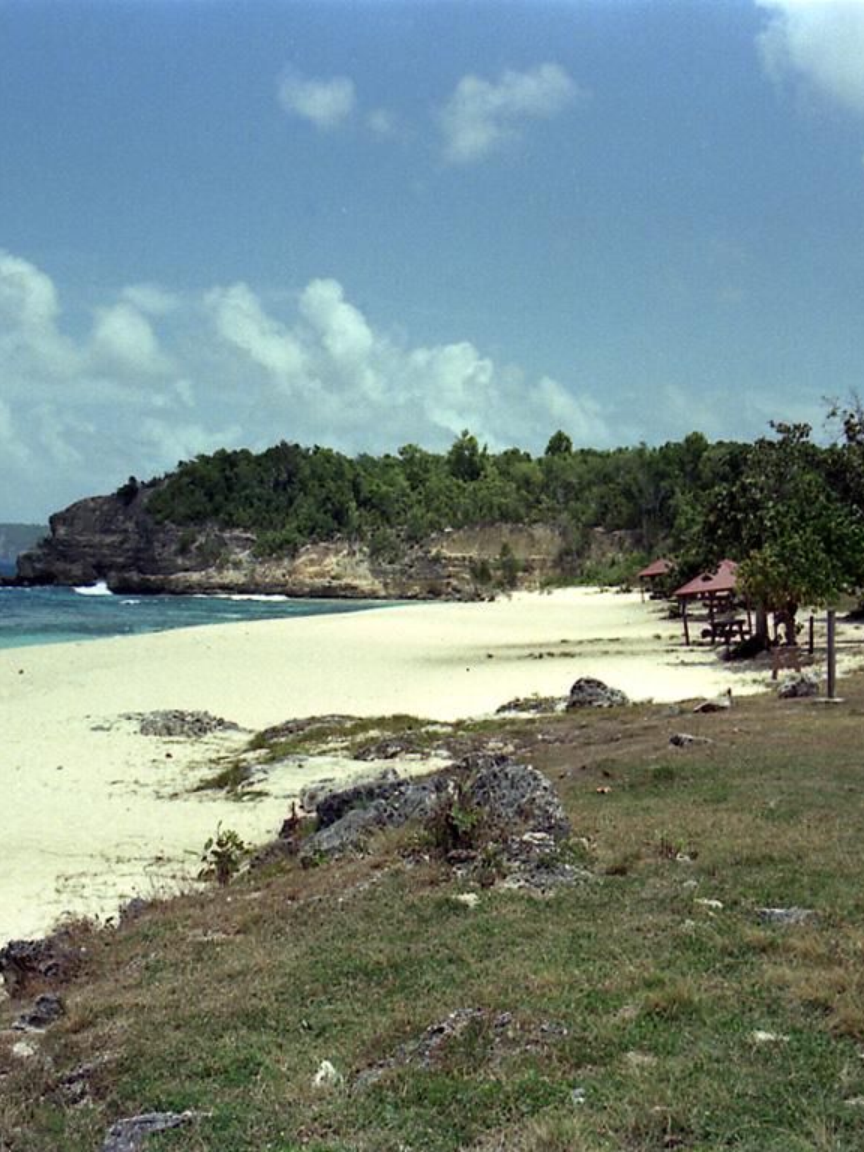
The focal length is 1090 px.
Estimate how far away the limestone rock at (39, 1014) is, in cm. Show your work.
Edges: (23, 1031), (59, 994)
Real span ≈ 35.0 cm
Span in the image = √((59 - 23)² + (1031 - 994)²) = 52 px
Distance from the camera = focal length × real span / span in the image = 1090 × 35.0 / 52 = 733.7 cm
